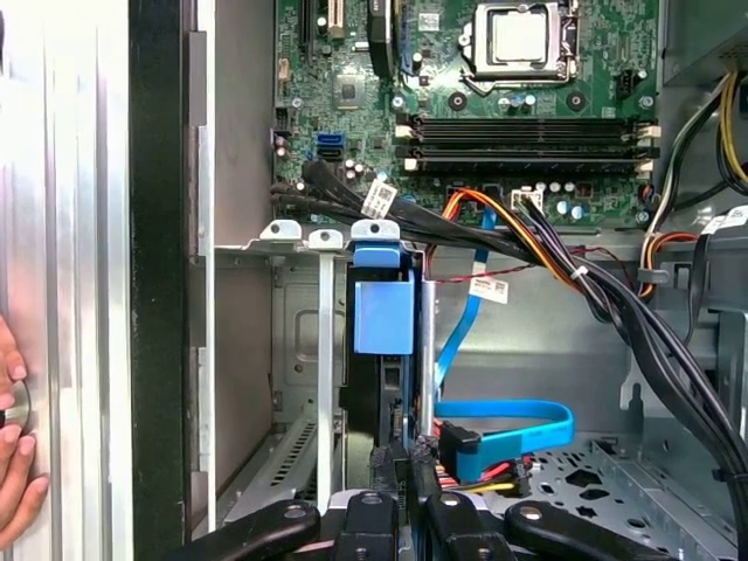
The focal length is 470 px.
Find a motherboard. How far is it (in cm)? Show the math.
Location: (510, 99)
Edges: (276, 113), (655, 113)
Apparent size = 655 - 276 = 379 px
Real size ≈ 24.0 cm
Depth = focal length · real size / apparent size = 470 · 24.0 / 379 = 29.8 cm
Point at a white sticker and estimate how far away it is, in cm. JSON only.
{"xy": [489, 289], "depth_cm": 26.1}
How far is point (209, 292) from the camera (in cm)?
16.0
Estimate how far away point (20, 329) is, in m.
0.343
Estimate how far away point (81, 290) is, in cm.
34.0
